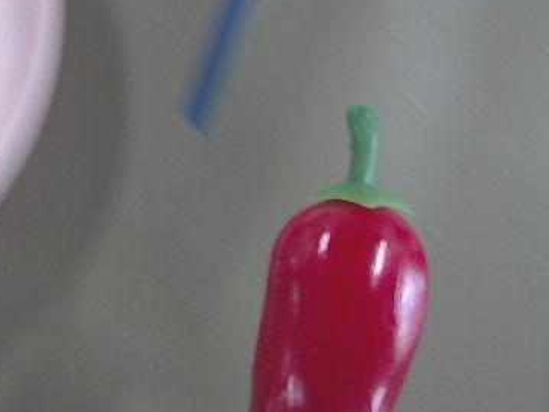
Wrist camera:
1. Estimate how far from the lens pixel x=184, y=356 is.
0.258 m
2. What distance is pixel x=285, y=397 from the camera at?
0.132 m
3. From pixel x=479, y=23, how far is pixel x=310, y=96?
0.075 m
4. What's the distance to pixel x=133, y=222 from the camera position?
0.266 m
